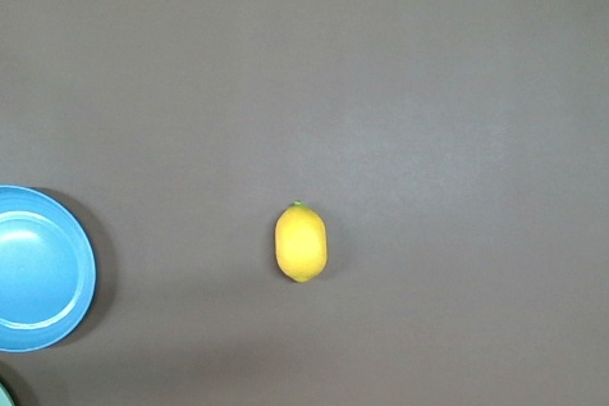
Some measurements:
How long do you think the lemon is?
[1] 9.1 centimeters
[2] 4.9 centimeters
1

